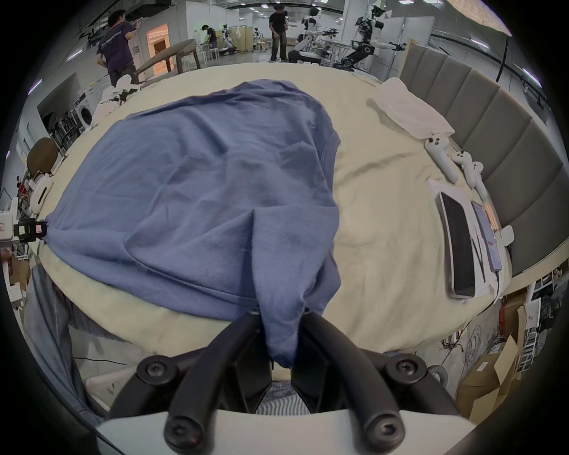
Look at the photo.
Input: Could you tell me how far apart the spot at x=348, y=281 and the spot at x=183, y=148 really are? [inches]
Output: 11.1 inches
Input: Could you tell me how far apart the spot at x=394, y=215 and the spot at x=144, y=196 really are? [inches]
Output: 12.9 inches
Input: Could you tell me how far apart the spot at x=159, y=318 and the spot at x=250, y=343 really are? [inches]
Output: 4.7 inches
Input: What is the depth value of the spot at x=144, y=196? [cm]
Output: 17.6 centimeters
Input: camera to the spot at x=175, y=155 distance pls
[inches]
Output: 8.1 inches
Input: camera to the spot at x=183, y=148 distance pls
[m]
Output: 0.212 meters
